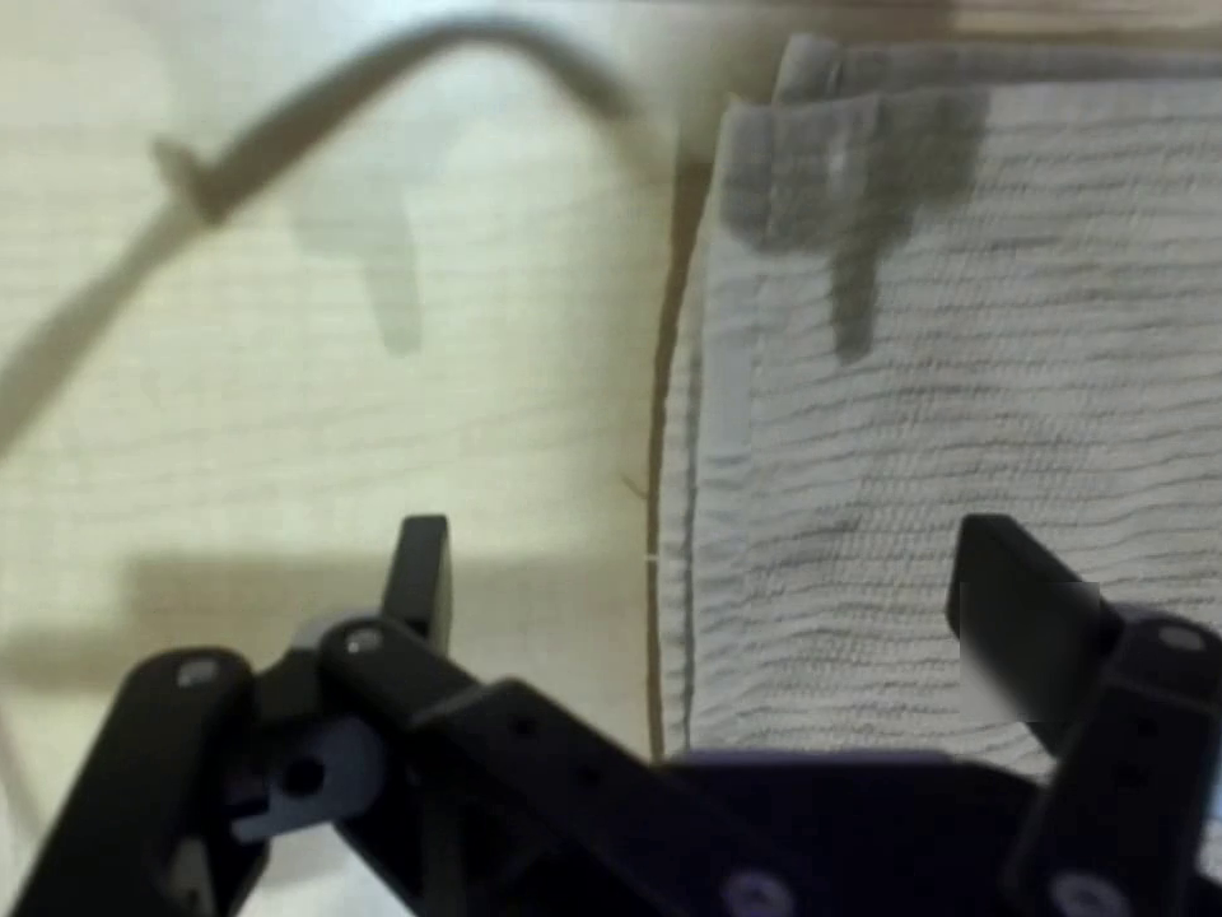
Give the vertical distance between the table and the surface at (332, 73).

About 0.0 in

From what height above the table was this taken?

About 7.9 in

